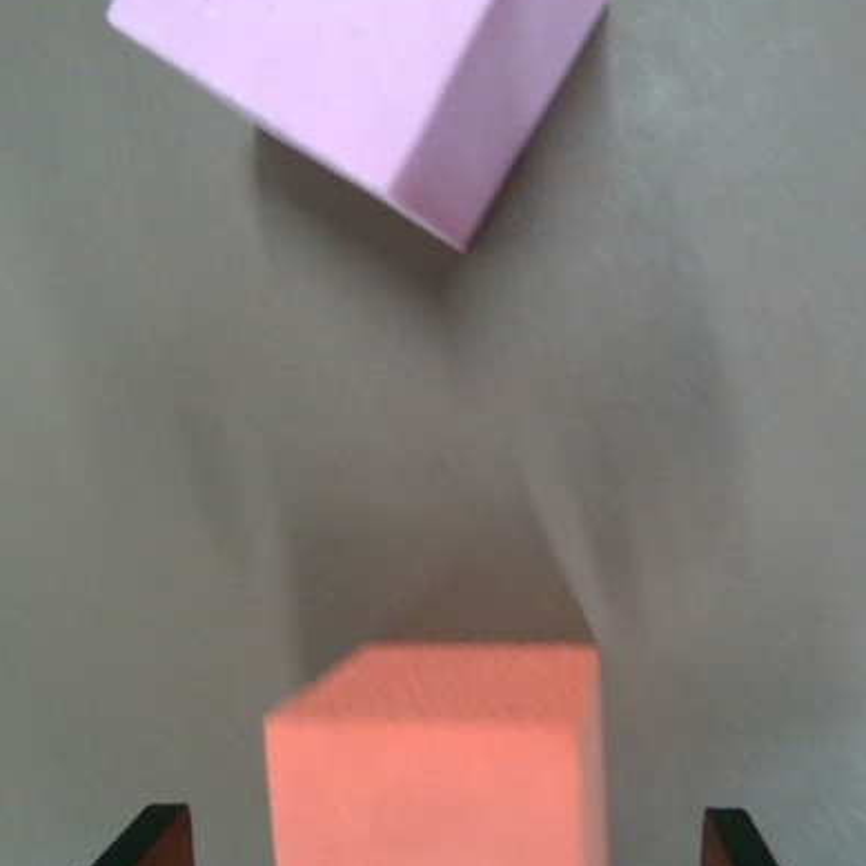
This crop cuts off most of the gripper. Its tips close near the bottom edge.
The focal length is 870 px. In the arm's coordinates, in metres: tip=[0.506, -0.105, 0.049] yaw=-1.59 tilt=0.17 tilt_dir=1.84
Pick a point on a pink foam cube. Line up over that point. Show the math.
Pink foam cube: at (417, 87)
Spot straight below the gripper: (447, 856)
Gap right in the image ≈ -0.001 m
Gap up in the image ≈ 0.137 m
Image right, in the arm's axes = (cos(yaw), sin(yaw)) = (cos(-1.59), sin(-1.59)) = (-0.019, -1.000)
Image up, in the arm's axes = (-sin(yaw), cos(yaw)) = (1.000, -0.019)
Move = gap right · image right + gap up · image up = -0.001 · (-0.019, -1.000) + 0.137 · (1.000, -0.019) = (0.137, -0.002) m
Goal = tip + move = (0.506, -0.105) + (0.137, -0.002) = (0.643, -0.107) m
Length of the move = √(0.137² + (-0.002)²) = 0.137 m
Lined up before moving (within 0.02 m)? 0.137 ≥ 0.02, so no
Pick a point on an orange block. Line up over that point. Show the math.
Orange block: at (433, 771)
Spot straight below the gripper: (447, 856)
Gap right in the image ≈ 0.000 m
Gap up in the image ≈ 0.020 m
Image right, in the arm's axes = (cos(yaw), sin(yaw)) = (cos(-1.59), sin(-1.59)) = (-0.019, -1.000)
Image up, in the arm's axes = (-sin(yaw), cos(yaw)) = (1.000, -0.019)
Move = gap right · image right + gap up · image up = 0.000 · (-0.019, -1.000) + 0.020 · (1.000, -0.019) = (0.020, 0.000) m
Goal = tip + move = (0.506, -0.105) + (0.020, 0.000) = (0.526, -0.105) m
Length of the move = √(0.020² + 0.000²) = 0.02000 m
Lined up before moving (within 0.02 m)? 0.02000 ≥ 0.02, so no
